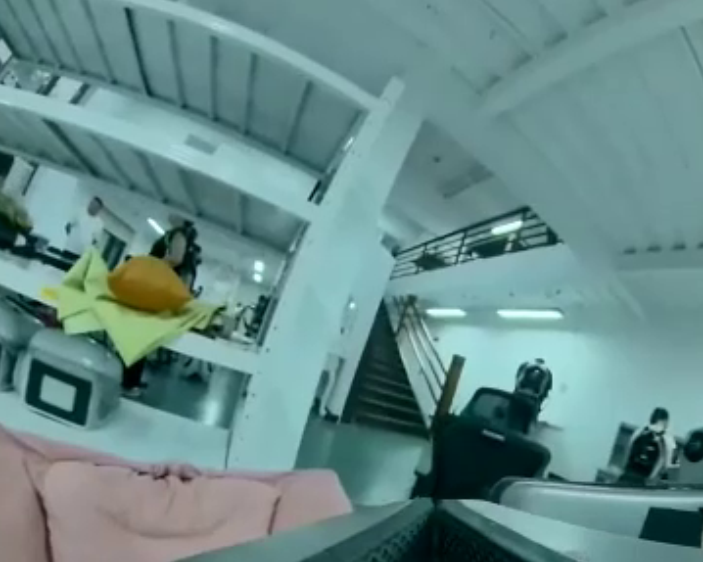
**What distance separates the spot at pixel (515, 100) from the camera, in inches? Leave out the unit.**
58.2

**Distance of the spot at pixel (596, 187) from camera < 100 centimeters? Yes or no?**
no

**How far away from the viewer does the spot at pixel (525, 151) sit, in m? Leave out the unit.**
1.838

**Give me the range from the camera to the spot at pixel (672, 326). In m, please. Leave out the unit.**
2.118

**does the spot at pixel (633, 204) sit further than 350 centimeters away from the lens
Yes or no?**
no

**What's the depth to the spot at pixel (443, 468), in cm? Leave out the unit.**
107.0

